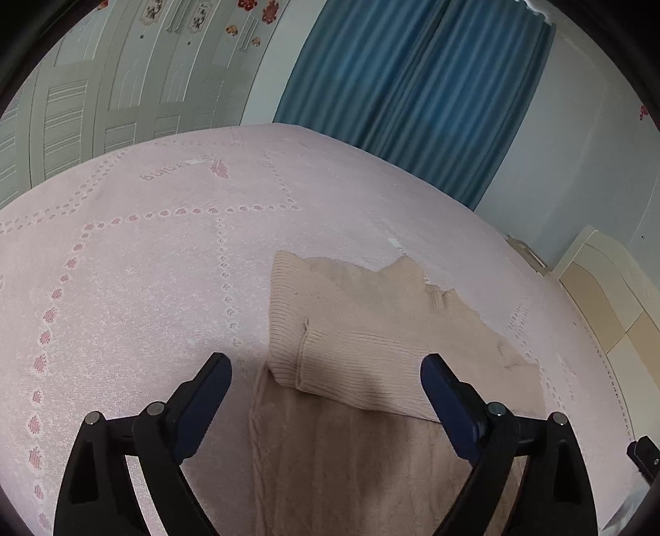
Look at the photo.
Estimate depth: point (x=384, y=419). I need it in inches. 7
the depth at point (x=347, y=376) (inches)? 8
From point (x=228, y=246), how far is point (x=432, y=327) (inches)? 11
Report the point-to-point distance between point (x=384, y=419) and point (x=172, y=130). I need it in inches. 76
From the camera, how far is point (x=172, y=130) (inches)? 50
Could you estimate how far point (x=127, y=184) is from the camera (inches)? 12
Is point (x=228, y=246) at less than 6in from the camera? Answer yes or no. No.
